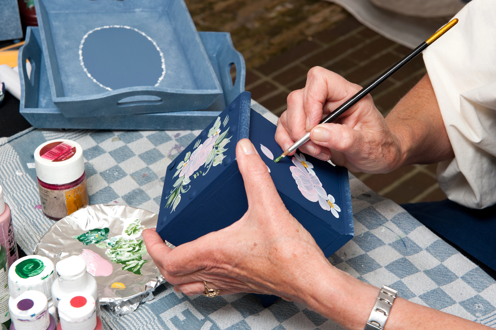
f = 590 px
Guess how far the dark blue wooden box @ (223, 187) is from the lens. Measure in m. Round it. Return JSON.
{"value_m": 0.50}
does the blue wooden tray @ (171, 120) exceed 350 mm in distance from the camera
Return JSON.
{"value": true}
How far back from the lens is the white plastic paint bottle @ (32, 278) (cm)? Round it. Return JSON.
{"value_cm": 45}
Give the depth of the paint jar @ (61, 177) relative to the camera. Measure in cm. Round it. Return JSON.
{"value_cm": 57}
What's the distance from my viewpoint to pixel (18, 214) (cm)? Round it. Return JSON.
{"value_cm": 63}
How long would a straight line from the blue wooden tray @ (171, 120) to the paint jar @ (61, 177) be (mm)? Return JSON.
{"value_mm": 208}
